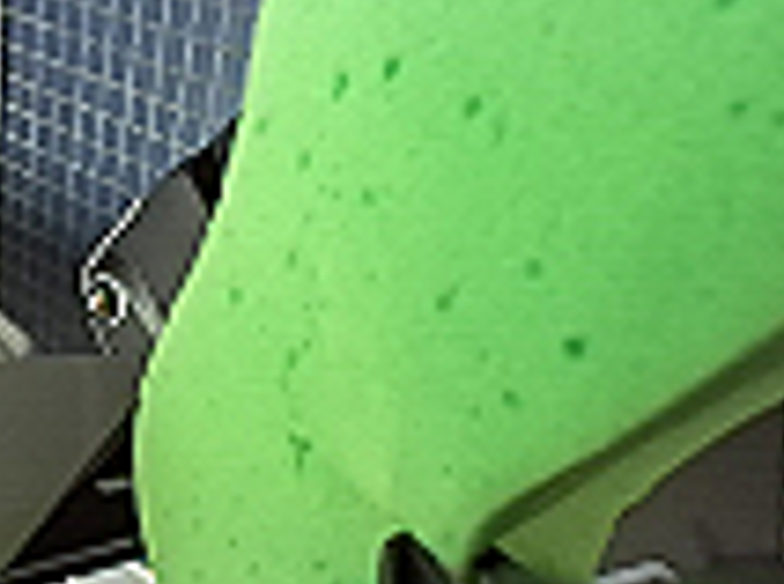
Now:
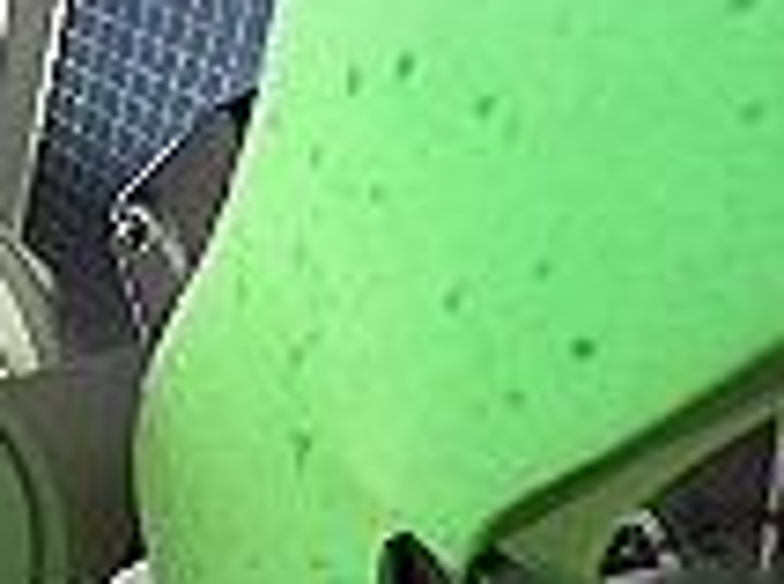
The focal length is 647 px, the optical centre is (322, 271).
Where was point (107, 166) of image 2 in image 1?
[67, 210]
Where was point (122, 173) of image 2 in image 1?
[86, 218]
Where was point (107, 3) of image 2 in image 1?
[47, 45]
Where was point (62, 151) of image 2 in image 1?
[15, 196]
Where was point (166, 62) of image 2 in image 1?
[114, 100]
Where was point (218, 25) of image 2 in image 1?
[162, 58]
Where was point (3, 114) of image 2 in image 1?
out of view
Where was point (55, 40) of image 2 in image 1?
out of view
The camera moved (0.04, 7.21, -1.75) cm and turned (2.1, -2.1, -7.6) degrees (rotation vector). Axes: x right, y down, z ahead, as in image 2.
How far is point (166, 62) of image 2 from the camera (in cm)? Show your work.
Same point in image 1: (114, 100)
Lens distortion: small
Without the rotation = (114, 100) rotated by (-2.1, 2.1, 7.6) degrees = (164, 103)
Disparity in y = 103 - 62 = 41 px
Pixels from centre = 103 - 271 = -168 px
Depth = (focal length * move down - pixels from centre * move ahead) / disparity = (647 * 7.21 - (-168) * (-1.75)) / 41 = (4664.87 - 294) / 41 = 4370.87 / 41 = 106.6 cm
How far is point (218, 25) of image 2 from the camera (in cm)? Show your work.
Same point in image 1: (162, 58)
Lens distortion: small
Without the rotation = (162, 58) rotated by (-2.1, 2.1, 7.6) degrees = (216, 68)
Disparity in y = 68 - 25 = 43 px
Pixels from centre = 68 - 271 = -203 px
Depth = (focal length * move down - pixels from centre * move ahead) / disparity = (647 * 7.21 - (-203) * (-1.75)) / 43 = (4664.87 - 355.25) / 43 = 4309.62 / 43 = 100.2 cm
